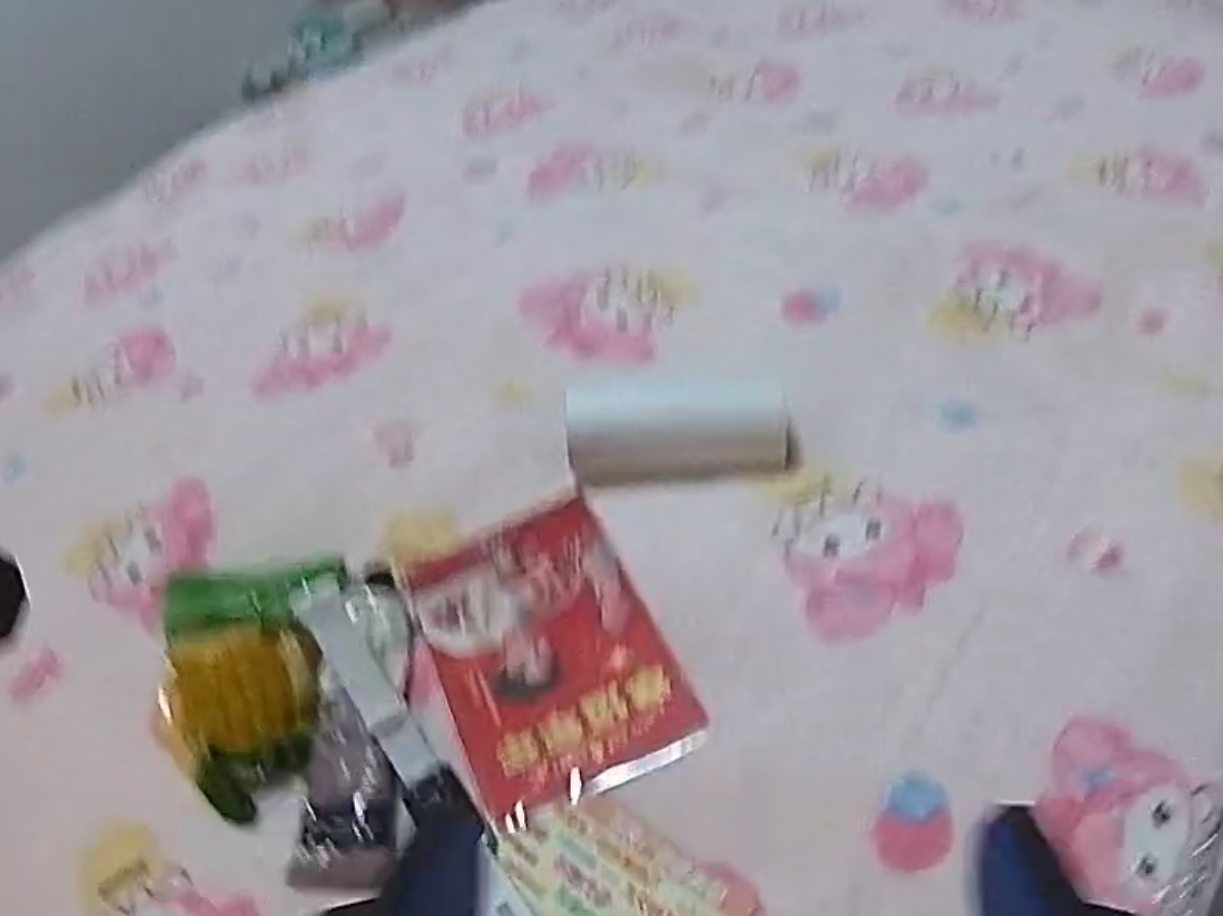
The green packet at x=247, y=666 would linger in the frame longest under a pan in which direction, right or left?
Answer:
left
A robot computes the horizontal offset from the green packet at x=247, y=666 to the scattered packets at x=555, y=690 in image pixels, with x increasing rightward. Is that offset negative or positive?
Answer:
positive
